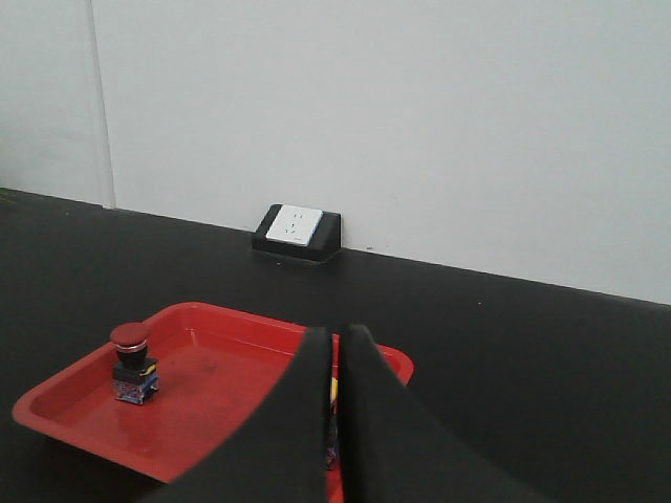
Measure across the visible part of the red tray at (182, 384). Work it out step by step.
Physical span ≈ 26.5 cm
Edges: (79, 448), (285, 322)
Span in the image = √((285 - 79)² + (448 - 322)²) = 241 px
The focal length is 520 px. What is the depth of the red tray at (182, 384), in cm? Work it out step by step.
Depth = focal length × physical span / span in the image = 520 × 26.5 / 241 = 57.2 cm
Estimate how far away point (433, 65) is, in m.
0.83
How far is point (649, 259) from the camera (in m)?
0.79
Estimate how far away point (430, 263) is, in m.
0.94
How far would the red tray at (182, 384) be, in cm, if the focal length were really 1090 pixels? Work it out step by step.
Depth = focal length × physical span / span in the image = 1090 × 26.5 / 241 = 119.9 cm
